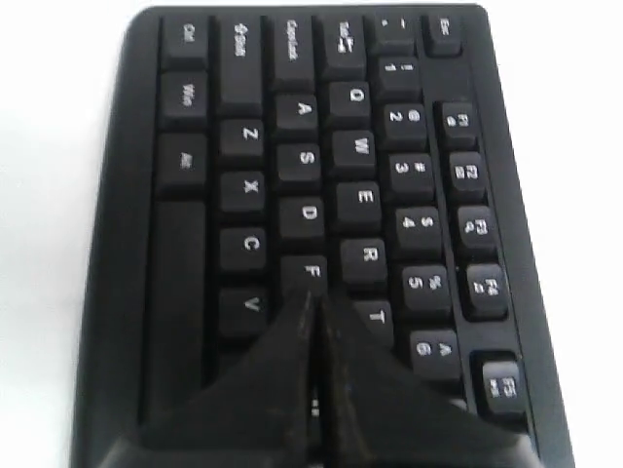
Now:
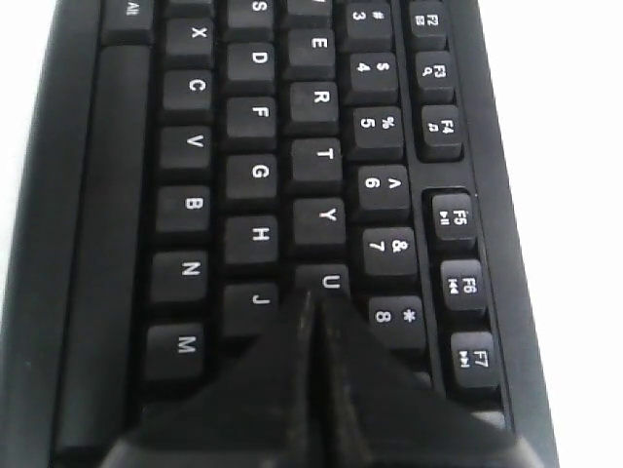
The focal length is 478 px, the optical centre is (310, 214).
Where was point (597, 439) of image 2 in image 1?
out of view
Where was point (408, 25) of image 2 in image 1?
[448, 178]
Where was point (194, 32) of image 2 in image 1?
[246, 187]
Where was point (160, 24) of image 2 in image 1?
[212, 177]
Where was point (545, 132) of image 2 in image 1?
[574, 265]
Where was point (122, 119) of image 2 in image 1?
[179, 278]
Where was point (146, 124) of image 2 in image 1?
[203, 284]
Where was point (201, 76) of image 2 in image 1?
[255, 233]
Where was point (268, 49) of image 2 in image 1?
[317, 203]
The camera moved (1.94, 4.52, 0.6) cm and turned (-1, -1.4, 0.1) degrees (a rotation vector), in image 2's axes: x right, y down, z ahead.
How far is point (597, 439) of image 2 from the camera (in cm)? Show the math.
Match in image 1: out of view, so can't triangulate
Depth ≈ 14.3 cm
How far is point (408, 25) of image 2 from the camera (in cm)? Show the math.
Match in image 1: (448, 178)
Lens distortion: small
Corrected for the turn = (448, 178) rotated by (1, 1.4, -0.1) degrees = (461, 169)
Shift in y = 169 - 25 = 144 px
Pixels from centre = 169 - 214 = -45 px
Depth = (focal length × move down - pixels from centre × move ahead) / shift = (478 × 4.52 - (-45) × 0.6) / 144 = (2160.56 - (-27)) / 144 = 2187.56 / 144 = 15.2 cm
